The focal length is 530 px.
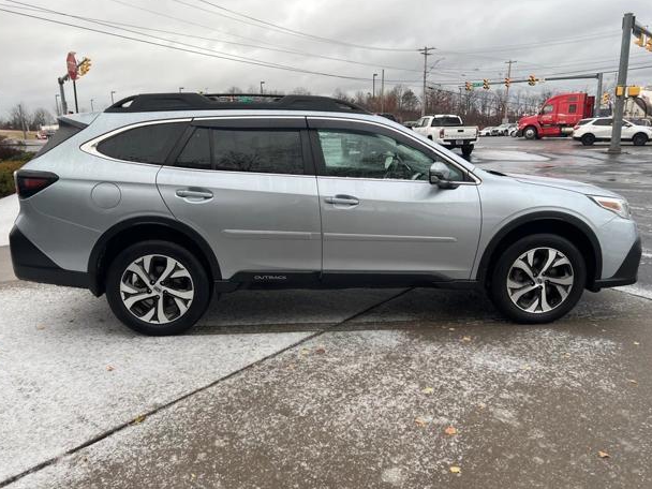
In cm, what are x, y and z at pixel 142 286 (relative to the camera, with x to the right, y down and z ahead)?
(-141, 32, 406)

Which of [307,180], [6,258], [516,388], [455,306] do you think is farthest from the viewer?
[6,258]

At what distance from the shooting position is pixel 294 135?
13.5 ft

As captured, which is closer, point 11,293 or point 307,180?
point 307,180

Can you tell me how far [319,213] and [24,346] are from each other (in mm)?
2475

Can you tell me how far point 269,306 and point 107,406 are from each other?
1976 millimetres

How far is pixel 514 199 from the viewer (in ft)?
13.4

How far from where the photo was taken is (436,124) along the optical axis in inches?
1095

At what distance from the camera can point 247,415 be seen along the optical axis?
303 cm

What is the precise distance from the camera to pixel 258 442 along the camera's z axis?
110 inches

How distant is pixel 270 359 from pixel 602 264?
2710 mm

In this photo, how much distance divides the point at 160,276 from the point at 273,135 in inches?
54.6

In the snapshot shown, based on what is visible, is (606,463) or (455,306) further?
(455,306)

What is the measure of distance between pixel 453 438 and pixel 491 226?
1.84m

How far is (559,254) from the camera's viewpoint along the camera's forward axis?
418 cm

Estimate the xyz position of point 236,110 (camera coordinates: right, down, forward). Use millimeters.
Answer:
(-696, -1038, 4128)

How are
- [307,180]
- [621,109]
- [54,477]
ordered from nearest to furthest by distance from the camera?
1. [54,477]
2. [307,180]
3. [621,109]

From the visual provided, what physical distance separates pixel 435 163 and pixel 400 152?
0.30 metres

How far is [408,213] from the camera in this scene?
4.03 meters

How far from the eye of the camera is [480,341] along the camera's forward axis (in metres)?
4.02

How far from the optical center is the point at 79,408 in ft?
10.3

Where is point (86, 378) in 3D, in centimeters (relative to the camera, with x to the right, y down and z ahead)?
(-160, 89, 352)

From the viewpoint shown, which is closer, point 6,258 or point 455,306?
point 455,306
